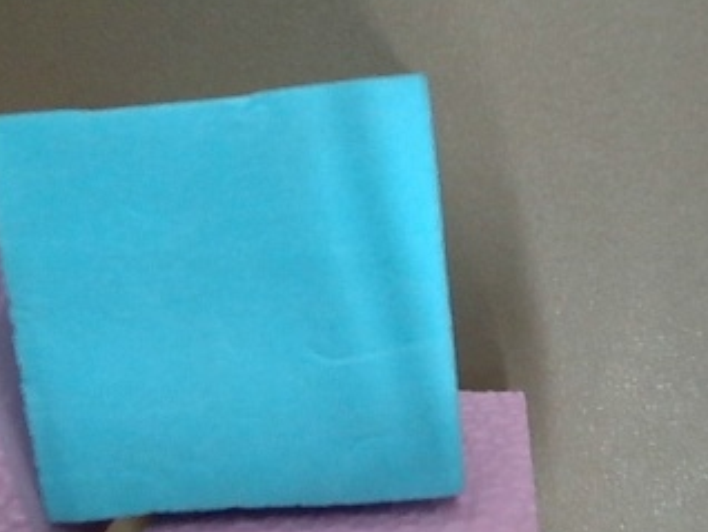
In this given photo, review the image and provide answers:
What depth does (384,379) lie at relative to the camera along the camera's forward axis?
0.378ft

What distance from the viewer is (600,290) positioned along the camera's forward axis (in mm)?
175

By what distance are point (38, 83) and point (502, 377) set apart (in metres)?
0.111

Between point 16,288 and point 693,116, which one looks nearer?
point 16,288

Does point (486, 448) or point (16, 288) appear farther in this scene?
point (486, 448)

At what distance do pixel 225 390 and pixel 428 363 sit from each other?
0.027 metres

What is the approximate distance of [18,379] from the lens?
0.397ft

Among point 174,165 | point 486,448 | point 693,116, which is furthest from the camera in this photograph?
point 693,116

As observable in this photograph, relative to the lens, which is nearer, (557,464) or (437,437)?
(437,437)

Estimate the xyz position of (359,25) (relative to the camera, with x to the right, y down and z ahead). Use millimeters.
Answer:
(1, -47, 170)

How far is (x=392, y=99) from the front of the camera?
0.366 feet

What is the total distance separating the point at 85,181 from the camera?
114mm

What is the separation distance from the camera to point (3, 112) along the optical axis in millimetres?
178

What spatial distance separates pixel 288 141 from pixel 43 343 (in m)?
0.042

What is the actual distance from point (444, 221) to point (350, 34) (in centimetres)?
4.1

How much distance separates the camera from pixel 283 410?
0.116 m

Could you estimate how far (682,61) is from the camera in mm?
166

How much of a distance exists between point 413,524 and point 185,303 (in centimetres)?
4.7

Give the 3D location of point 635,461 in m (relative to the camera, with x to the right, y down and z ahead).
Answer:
(0.060, 0.042, 0.180)

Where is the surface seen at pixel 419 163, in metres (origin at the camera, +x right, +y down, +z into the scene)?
(0.009, -0.013, 0.112)

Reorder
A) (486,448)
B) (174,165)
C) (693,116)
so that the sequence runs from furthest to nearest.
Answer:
(693,116)
(486,448)
(174,165)

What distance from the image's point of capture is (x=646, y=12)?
0.165 meters

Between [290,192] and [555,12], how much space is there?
3.23 inches
